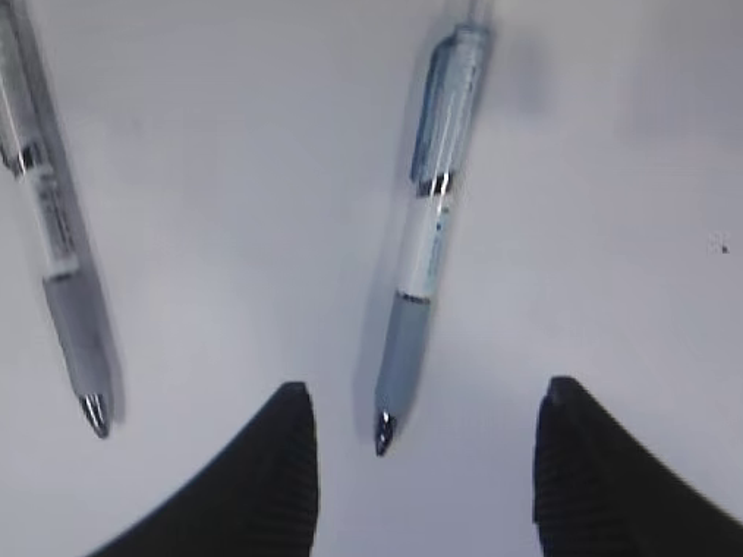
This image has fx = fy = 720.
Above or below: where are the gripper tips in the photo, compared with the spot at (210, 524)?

above

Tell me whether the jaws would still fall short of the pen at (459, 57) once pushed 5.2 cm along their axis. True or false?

true

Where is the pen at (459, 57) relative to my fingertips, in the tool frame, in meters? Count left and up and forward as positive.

[-0.014, 0.036, 0.122]

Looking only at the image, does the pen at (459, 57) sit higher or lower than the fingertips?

higher

